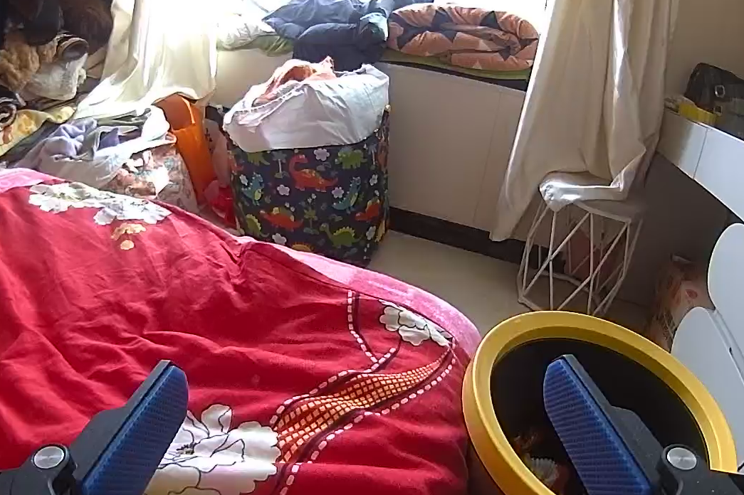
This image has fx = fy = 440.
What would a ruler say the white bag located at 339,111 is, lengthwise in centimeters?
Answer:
approx. 51cm
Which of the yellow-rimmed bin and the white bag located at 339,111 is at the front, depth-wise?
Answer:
the yellow-rimmed bin
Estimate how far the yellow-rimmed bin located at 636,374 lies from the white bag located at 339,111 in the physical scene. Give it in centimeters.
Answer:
approx. 102cm
